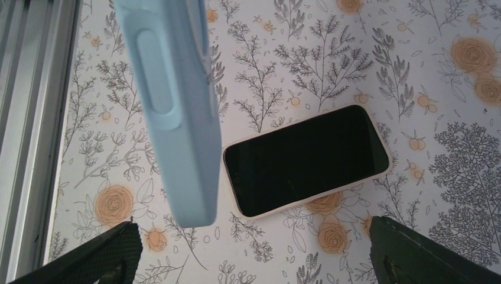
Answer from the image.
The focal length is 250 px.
Question: Which of the pale blue case at [162, 23] and the phone case at [383, 174] sits nearer to my fingertips?
Answer: the pale blue case

